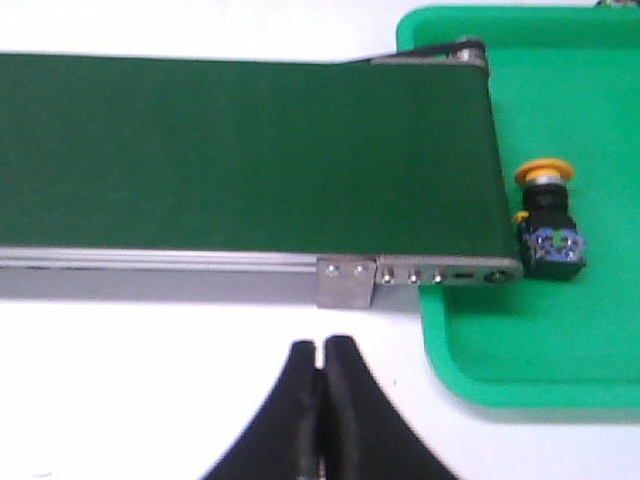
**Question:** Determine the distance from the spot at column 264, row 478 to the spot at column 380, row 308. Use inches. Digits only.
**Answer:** 12.8

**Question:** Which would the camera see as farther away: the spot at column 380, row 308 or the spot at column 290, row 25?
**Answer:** spot at column 290, row 25

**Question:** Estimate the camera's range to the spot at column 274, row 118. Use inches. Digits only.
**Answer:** 15.0

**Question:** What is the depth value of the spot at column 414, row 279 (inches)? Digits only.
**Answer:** 13.4

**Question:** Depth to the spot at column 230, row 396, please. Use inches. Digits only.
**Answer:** 14.4

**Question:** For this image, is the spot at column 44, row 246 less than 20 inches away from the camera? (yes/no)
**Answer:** yes

